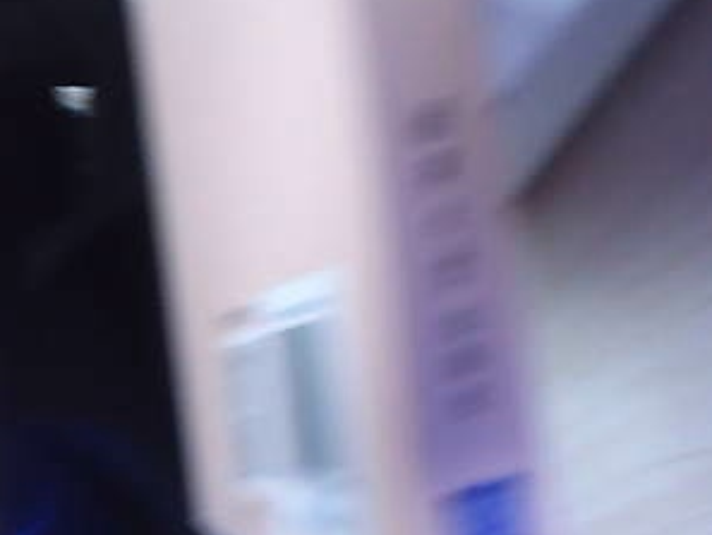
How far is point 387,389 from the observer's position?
0.391 ft

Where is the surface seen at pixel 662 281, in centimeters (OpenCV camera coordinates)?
(5.4, 0.3, 19.3)

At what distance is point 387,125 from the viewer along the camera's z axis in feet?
0.388

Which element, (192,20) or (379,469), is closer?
(379,469)

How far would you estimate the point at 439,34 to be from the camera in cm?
12.1

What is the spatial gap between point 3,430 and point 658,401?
22.9 centimetres

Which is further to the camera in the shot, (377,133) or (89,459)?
(89,459)

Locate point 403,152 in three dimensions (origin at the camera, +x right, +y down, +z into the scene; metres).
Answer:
(0.005, -0.013, 0.118)

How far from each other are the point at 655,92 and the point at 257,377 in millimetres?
84

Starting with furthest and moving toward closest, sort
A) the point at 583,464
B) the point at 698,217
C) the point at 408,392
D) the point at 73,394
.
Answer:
1. the point at 73,394
2. the point at 583,464
3. the point at 698,217
4. the point at 408,392

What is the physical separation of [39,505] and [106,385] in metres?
0.043

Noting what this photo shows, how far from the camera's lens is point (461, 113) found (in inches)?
4.74

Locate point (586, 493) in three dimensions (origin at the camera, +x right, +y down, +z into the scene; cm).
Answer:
(4.9, 4.8, 23.3)

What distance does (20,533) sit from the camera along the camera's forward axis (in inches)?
14.20

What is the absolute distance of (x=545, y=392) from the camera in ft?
0.808

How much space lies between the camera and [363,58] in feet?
0.389

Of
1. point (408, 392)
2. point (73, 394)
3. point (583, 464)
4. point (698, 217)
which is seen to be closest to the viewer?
point (408, 392)

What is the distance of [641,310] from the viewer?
0.202 meters

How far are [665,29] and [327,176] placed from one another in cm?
8.1

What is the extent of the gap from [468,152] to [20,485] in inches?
10.92

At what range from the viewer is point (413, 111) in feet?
0.391
